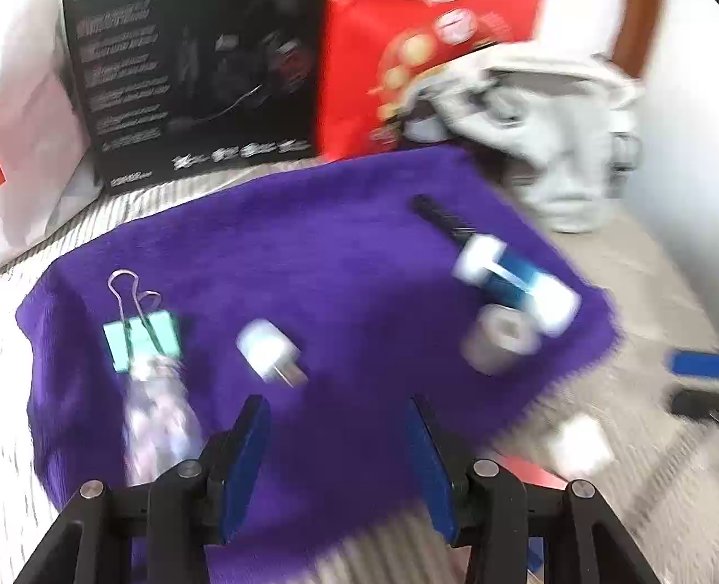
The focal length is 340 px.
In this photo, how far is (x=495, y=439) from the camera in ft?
0.550

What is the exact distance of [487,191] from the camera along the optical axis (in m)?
0.265

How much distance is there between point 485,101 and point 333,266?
0.609 feet

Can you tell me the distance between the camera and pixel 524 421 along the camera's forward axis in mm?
178

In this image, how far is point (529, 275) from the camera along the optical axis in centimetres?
20.1

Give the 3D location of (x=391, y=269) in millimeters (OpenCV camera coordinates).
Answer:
(22, -15, 232)

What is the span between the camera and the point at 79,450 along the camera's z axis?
0.102 m

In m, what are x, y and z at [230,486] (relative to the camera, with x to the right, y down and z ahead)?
(-0.031, 0.048, 0.070)

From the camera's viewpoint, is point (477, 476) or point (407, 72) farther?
point (407, 72)

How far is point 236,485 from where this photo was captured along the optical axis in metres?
0.074

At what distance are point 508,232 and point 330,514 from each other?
0.235 meters

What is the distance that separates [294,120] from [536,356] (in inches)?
10.85

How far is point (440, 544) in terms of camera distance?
13.0 centimetres

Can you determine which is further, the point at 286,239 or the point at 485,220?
the point at 485,220

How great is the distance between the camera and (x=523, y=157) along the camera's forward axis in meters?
0.249

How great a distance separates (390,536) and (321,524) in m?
0.035

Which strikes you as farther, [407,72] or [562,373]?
[407,72]

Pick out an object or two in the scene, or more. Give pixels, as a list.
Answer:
- clear bottle (155, 420)
